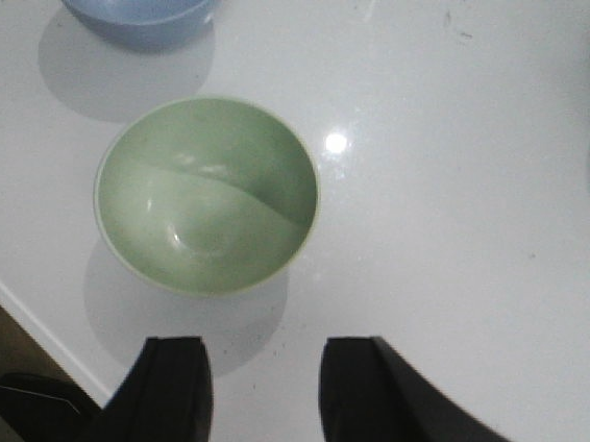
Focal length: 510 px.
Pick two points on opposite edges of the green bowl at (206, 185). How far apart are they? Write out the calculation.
Physical span ≈ 12.9 cm
Edges: (95, 195), (317, 195)
Apparent span = 317 - 95 = 222 px
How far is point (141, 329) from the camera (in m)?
0.336
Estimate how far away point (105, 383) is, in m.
0.325
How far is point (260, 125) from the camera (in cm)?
33.0
